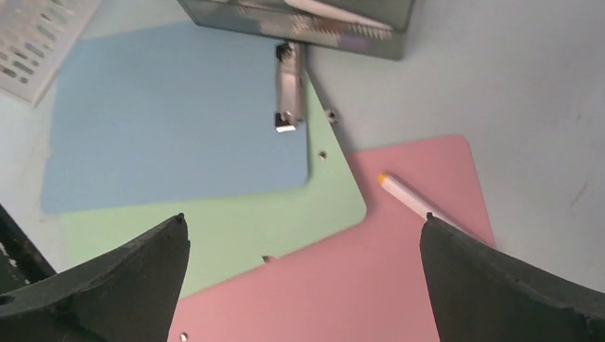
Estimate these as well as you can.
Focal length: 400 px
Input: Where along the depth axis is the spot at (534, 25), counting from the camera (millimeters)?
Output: 383 mm
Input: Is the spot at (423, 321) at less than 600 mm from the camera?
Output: yes
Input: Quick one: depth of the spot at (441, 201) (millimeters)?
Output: 359 mm
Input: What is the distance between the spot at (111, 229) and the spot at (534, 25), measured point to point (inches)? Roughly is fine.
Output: 19 in
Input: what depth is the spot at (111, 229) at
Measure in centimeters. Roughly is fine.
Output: 42 cm
